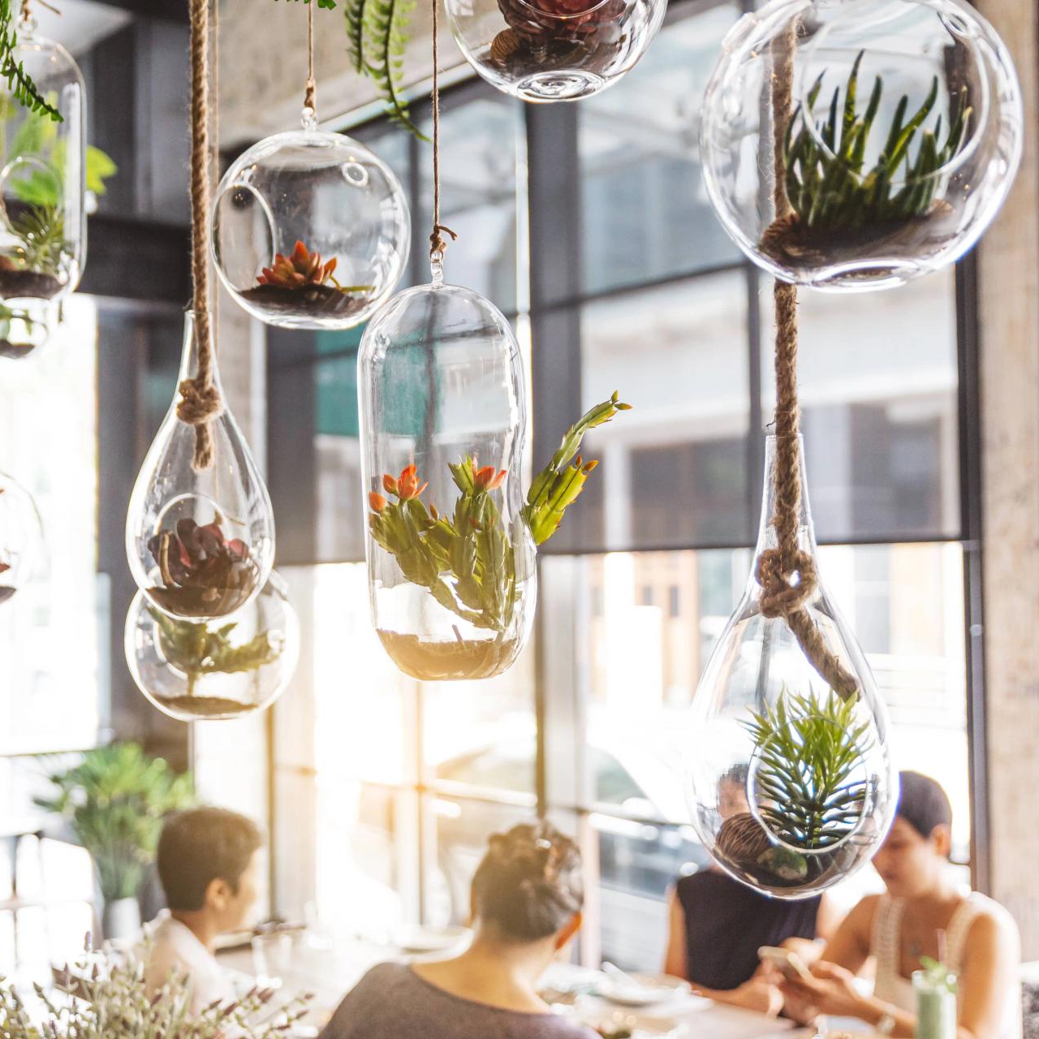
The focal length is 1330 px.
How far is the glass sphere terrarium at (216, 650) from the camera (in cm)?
95.0
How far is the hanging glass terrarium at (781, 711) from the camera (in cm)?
66.1
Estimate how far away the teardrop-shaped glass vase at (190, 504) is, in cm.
81.7
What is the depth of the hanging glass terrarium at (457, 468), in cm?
72.8
